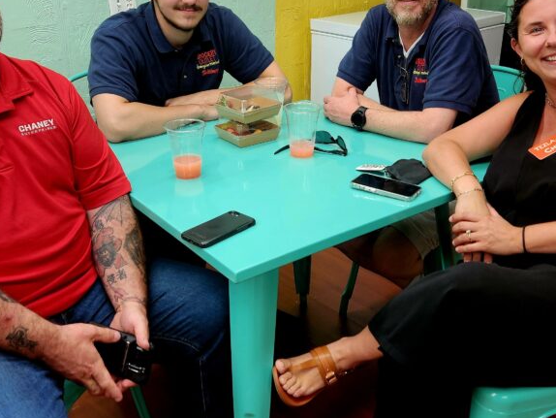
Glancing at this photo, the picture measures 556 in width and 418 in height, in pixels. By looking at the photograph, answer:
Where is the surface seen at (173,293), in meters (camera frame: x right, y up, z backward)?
(-0.25, -0.20, -1.55)

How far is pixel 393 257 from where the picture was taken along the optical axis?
1.94 meters

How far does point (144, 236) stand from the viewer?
1974mm

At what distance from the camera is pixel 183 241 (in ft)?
4.22

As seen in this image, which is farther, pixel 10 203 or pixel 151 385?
pixel 151 385

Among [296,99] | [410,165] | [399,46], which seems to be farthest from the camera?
[296,99]

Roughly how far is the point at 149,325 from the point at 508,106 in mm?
1050

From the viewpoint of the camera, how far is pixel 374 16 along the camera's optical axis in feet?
7.18

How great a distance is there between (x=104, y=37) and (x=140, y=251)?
80 cm

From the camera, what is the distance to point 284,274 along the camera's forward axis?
2.78 m

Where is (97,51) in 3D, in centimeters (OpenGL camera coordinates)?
(-56, 49, -199)

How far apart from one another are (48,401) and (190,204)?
1.60 feet

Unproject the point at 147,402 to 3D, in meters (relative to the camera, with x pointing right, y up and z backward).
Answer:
(-0.40, -0.60, -2.04)

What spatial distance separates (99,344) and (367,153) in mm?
839

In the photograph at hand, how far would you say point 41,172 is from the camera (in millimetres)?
1430

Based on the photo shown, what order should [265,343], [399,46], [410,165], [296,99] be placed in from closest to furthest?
[265,343]
[410,165]
[399,46]
[296,99]

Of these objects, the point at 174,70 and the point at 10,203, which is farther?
the point at 174,70

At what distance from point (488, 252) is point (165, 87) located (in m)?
1.19

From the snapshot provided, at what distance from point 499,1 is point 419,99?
7.19ft

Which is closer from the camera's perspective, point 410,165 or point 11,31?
point 410,165

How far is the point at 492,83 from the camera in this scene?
2.02 metres

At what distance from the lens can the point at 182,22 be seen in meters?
2.01

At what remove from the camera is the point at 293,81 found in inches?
130
